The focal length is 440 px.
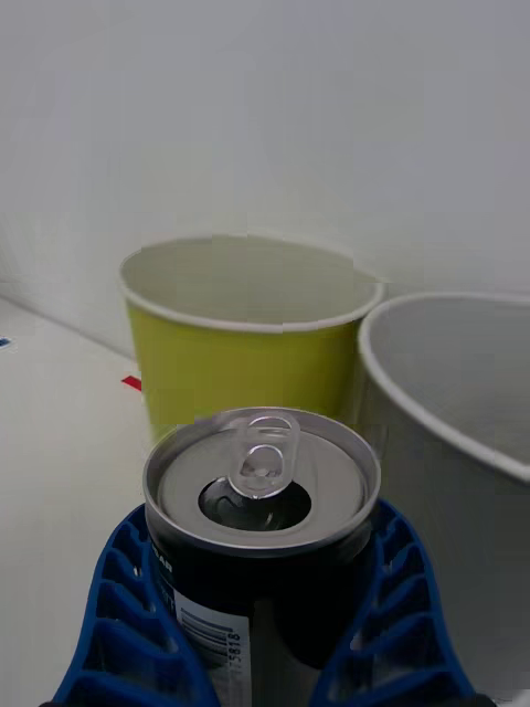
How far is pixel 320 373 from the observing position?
0.288 meters

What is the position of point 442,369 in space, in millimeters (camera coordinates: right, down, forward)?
(142, 10, 338)

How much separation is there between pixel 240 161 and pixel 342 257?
13.7cm

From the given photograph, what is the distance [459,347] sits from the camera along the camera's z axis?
33.3 centimetres

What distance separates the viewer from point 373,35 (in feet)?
1.023

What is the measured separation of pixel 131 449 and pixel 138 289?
215 mm

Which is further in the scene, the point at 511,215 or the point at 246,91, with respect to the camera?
the point at 246,91

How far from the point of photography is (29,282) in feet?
2.354

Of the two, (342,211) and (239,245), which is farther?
(239,245)

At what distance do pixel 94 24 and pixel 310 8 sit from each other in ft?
0.800

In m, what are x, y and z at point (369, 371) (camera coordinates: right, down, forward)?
(0.057, 0.008, 0.227)

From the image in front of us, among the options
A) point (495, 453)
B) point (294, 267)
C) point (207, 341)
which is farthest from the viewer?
point (294, 267)

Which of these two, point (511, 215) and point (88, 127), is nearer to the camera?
point (511, 215)

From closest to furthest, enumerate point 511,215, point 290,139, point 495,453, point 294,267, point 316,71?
point 495,453
point 511,215
point 316,71
point 290,139
point 294,267

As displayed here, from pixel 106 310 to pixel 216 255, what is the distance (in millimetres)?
291

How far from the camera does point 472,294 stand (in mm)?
323

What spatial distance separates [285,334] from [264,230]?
0.210m

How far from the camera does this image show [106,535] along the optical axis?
1.269 feet

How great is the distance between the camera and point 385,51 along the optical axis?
311 millimetres

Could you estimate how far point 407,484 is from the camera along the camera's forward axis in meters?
0.219

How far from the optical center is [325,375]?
0.957 ft

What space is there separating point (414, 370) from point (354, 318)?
8.1 cm

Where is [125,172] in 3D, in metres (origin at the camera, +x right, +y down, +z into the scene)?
(-0.157, -0.213, 0.500)
